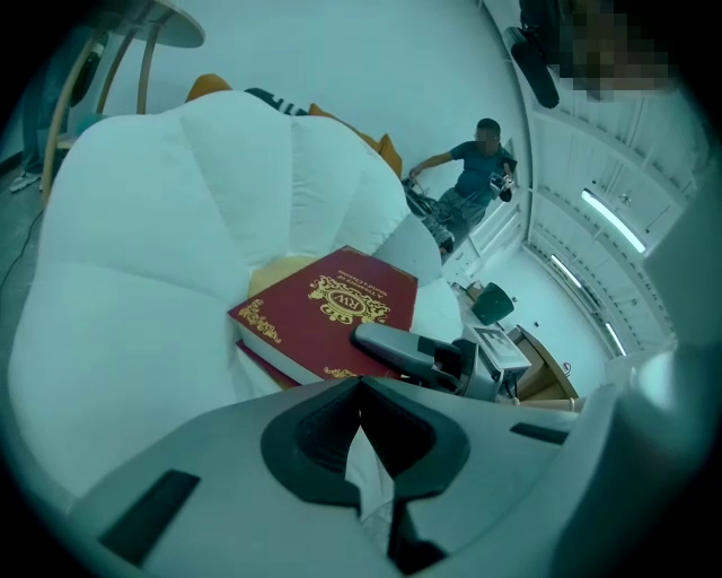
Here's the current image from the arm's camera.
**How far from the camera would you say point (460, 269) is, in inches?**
It's roughly 92.4in from the lens.

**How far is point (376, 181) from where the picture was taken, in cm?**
46.0cm or so.

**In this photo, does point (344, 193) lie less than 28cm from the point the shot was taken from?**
No.

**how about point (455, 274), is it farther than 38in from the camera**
Yes.

